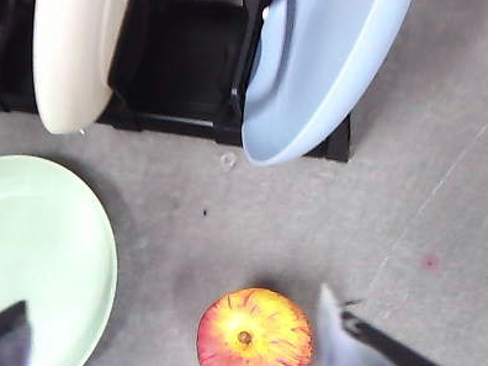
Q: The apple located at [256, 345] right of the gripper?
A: yes
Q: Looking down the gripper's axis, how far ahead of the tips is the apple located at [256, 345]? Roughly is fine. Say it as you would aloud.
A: one hundred sixty-one millimetres
